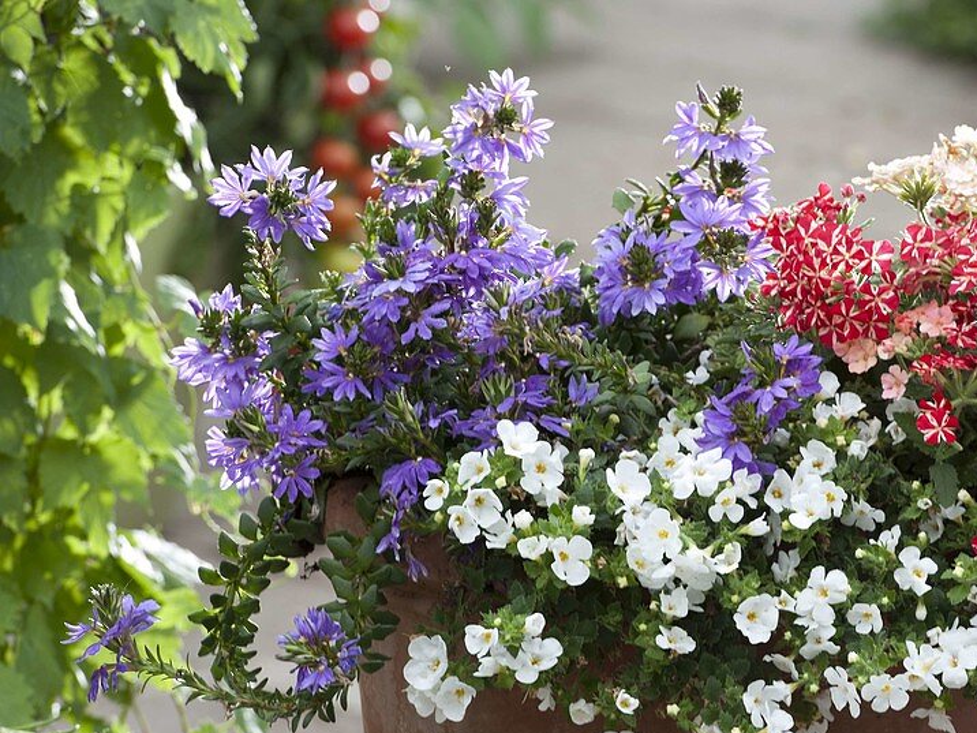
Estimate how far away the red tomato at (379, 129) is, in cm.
606.9
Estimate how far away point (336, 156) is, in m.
5.83
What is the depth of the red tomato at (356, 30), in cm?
599.9
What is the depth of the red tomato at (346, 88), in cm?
598.3
